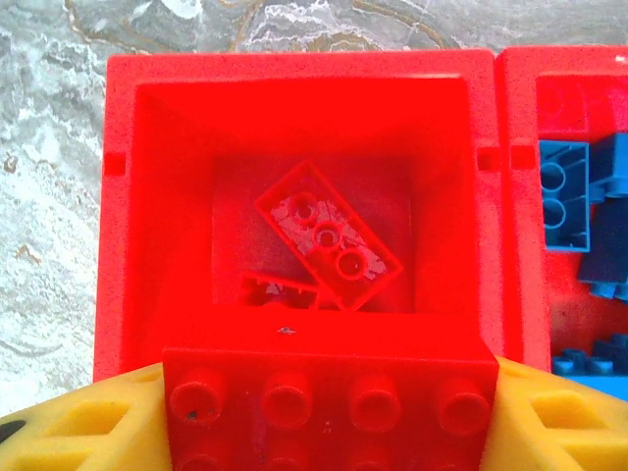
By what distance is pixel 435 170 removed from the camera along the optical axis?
0.155 meters

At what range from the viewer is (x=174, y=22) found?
202 mm

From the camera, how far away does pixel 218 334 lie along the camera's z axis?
0.218 feet

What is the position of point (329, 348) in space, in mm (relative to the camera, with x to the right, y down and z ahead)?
(2, 18, 63)

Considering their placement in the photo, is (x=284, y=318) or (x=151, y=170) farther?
(x=151, y=170)

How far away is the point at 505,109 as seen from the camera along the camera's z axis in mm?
115

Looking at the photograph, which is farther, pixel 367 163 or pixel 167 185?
pixel 367 163

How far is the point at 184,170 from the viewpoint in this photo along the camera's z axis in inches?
6.06

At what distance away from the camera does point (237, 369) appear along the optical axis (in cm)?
6.2

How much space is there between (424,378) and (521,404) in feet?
0.052

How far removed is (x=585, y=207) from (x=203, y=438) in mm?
175

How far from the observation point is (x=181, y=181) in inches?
5.95

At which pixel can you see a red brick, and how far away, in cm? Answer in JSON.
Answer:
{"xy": [329, 377], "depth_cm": 6.1}

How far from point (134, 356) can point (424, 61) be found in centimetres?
12.7

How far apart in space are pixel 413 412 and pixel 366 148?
133 mm

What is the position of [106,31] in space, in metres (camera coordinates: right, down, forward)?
(-0.113, -0.108, 0.202)

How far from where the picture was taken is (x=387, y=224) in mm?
187

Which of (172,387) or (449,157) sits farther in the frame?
(449,157)

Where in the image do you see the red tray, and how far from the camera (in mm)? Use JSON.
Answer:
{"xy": [295, 67], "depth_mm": 117}
